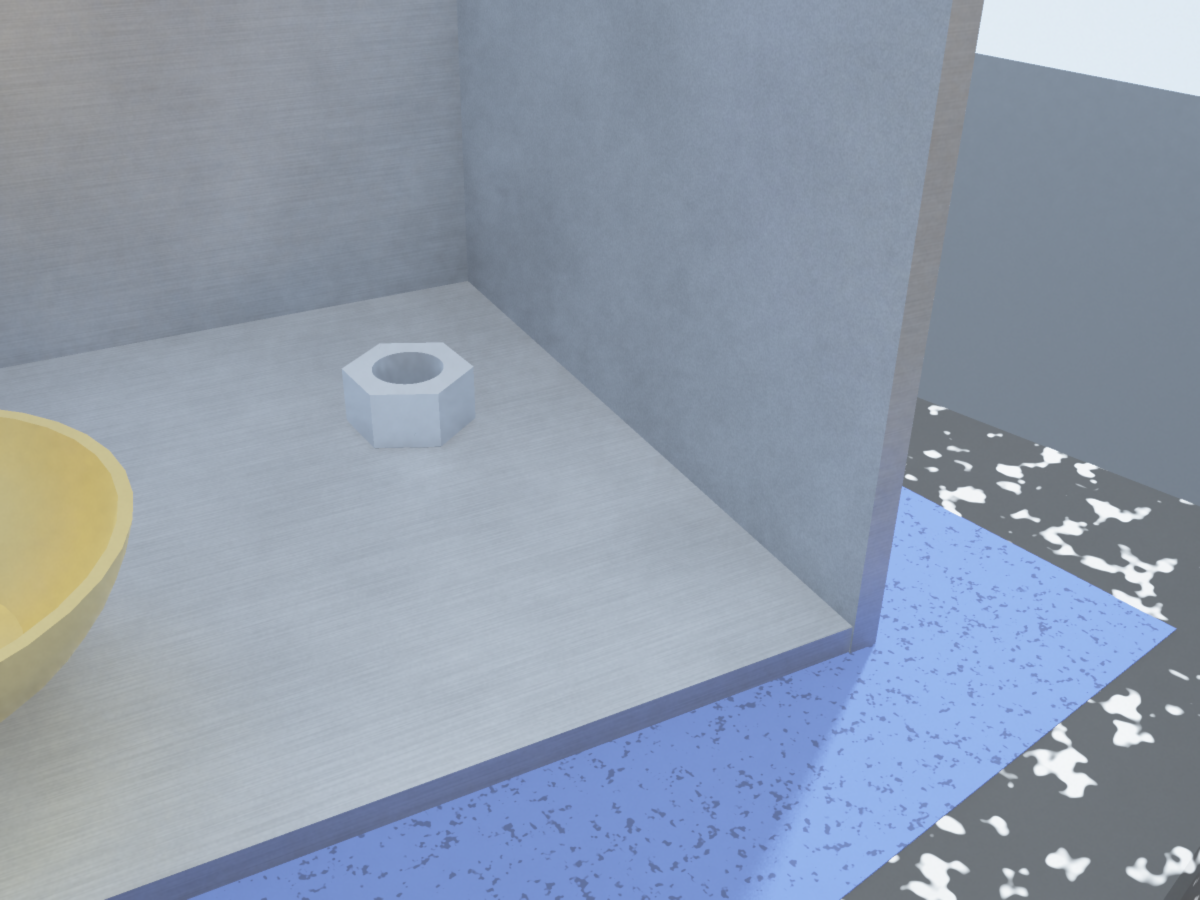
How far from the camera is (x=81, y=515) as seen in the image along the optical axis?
10.73 inches

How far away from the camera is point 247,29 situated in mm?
370

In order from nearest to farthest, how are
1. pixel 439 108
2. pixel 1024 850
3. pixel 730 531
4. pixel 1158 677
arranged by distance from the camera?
pixel 1024 850
pixel 1158 677
pixel 730 531
pixel 439 108

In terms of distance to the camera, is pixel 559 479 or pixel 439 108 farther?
pixel 439 108

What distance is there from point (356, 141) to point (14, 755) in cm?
23.0

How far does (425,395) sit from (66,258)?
0.424 feet

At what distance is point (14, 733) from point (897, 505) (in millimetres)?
188

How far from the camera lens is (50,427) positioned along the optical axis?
0.279m

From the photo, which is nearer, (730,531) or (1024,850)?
(1024,850)

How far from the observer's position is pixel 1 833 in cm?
22.4

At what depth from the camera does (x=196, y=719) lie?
0.821 ft

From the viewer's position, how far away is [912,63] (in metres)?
0.221

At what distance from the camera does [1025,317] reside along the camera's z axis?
8.828 ft

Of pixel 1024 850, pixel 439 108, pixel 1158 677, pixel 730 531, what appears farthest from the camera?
pixel 439 108

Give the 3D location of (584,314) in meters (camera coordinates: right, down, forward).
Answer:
(-0.005, -0.040, 0.366)

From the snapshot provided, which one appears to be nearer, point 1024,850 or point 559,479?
point 1024,850

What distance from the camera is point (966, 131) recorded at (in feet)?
12.831

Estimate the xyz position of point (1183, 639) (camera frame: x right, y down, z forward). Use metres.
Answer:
(0.137, 0.045, 0.290)

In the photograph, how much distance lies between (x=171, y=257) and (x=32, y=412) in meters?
0.067

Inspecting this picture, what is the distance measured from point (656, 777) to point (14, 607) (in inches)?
5.76

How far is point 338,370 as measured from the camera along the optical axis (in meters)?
0.384

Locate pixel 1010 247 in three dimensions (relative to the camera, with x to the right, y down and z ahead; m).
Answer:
(1.016, -0.501, 3.050)

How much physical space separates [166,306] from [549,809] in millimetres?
234
